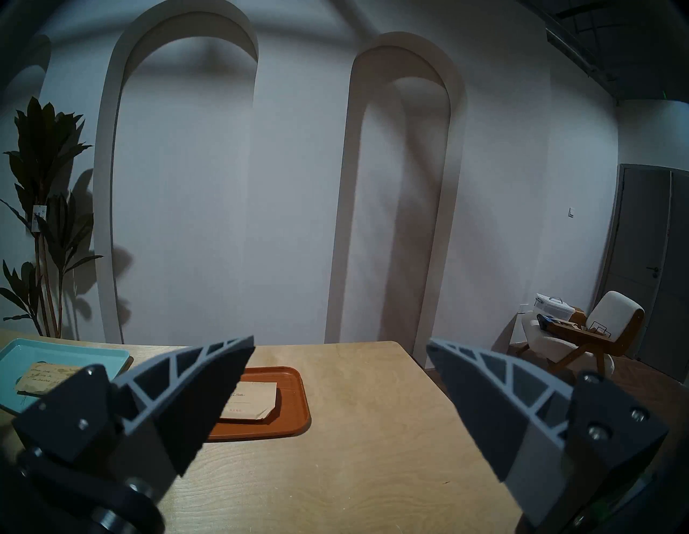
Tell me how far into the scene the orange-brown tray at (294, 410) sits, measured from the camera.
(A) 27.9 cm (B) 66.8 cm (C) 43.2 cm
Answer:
C
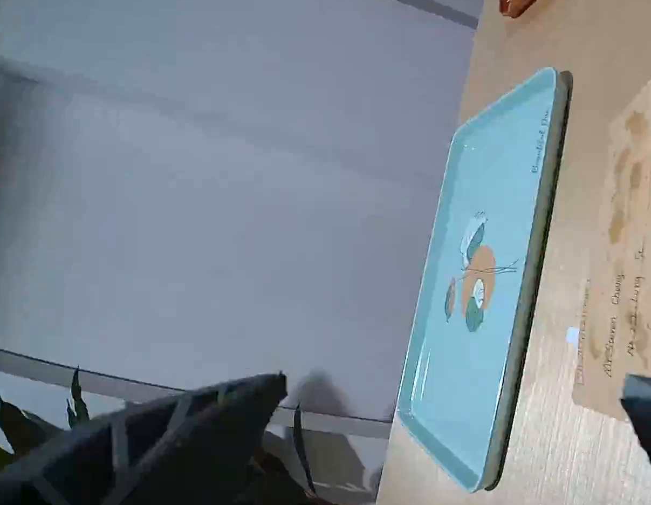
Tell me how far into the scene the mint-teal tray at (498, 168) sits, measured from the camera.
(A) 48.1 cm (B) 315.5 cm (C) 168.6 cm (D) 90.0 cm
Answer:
A
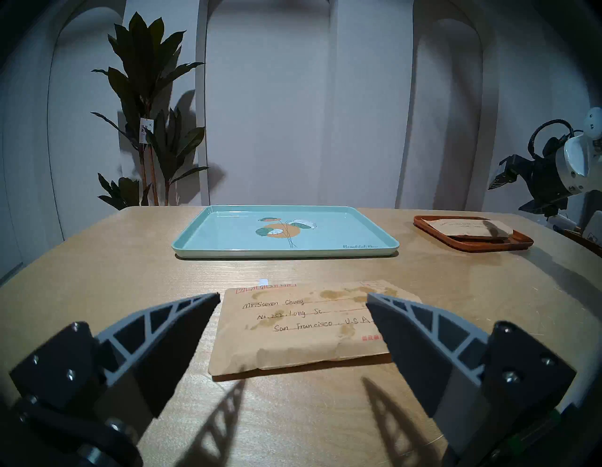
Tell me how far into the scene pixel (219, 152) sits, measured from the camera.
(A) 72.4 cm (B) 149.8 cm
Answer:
B
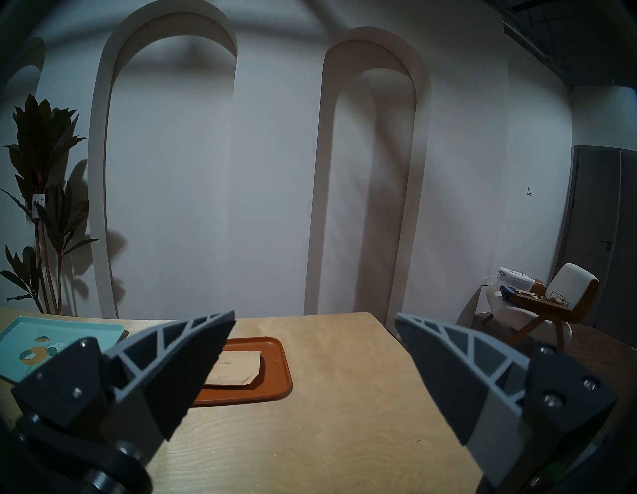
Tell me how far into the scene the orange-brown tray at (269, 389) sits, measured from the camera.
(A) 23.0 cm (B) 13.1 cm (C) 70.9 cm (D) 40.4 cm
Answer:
D
